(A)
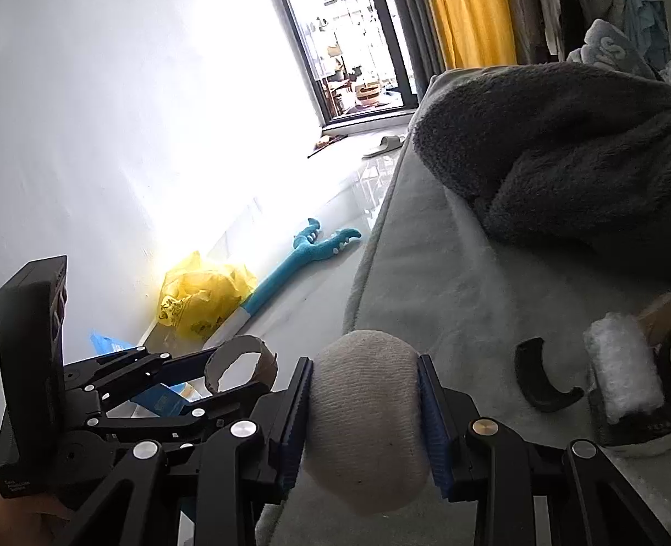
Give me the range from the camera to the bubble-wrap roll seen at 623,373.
~0.121 meters
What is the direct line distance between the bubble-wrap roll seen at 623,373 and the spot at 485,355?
~0.094 meters
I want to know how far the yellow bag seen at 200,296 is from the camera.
~0.972 meters
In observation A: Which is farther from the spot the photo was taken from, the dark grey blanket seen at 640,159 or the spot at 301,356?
the spot at 301,356
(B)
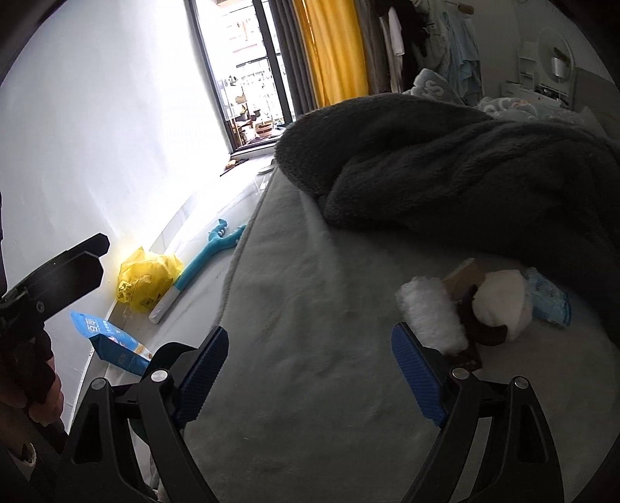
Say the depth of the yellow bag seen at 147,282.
~0.816 meters
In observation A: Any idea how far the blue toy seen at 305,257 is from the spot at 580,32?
~1.688 meters
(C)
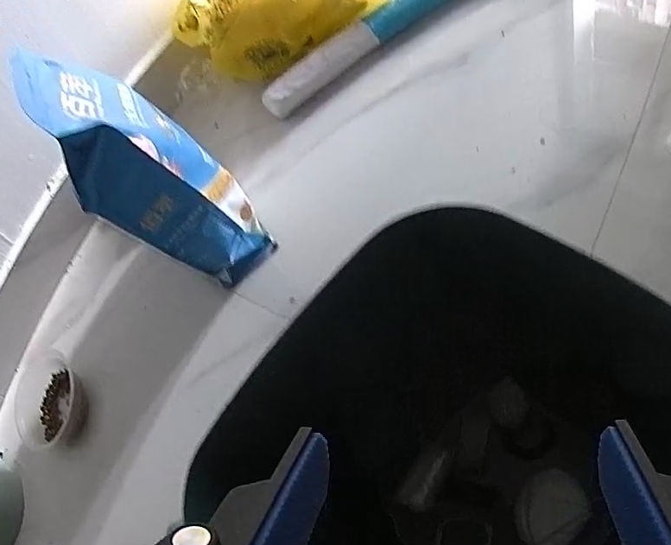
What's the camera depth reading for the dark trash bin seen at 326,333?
~0.252 meters
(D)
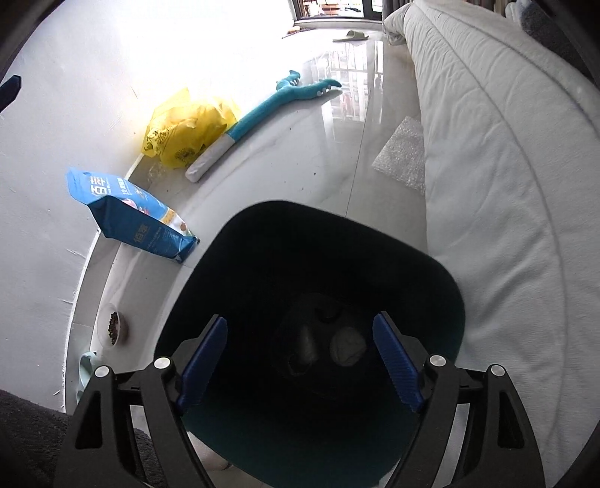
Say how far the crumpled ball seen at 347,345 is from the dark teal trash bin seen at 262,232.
~0.265 meters
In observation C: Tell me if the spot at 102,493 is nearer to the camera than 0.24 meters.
no
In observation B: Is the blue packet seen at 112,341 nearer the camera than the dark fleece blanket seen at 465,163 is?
no
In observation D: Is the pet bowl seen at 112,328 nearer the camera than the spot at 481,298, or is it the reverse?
the spot at 481,298
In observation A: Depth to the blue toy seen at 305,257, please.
~1.138 meters
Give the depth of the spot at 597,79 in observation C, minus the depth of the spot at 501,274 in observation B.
0.423 meters
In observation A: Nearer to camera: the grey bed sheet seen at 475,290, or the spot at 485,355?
the spot at 485,355
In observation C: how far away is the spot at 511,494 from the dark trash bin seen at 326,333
~0.261 meters
